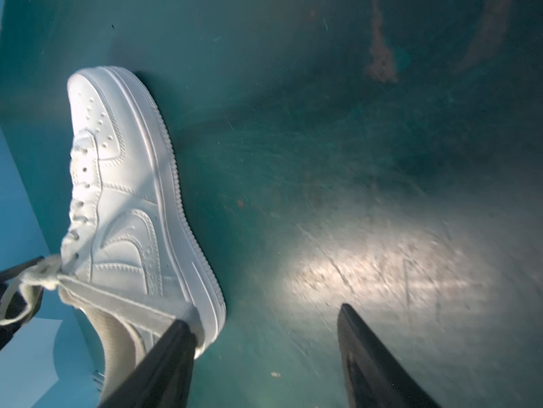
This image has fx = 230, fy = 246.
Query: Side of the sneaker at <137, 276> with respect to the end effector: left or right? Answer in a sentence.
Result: The side of the gripper that the sneaker at <137, 276> is on is the left.
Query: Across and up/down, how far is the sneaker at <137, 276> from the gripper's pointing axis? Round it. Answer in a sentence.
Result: Aligning the claw with the sneaker at <137, 276> in gripper coordinates takes 10 centimetres to the left and 5 centimetres down.
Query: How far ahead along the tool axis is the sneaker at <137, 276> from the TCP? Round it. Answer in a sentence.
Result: For the fingertips to be even with the sneaker at <137, 276>, the arm must advance 7 centimetres.
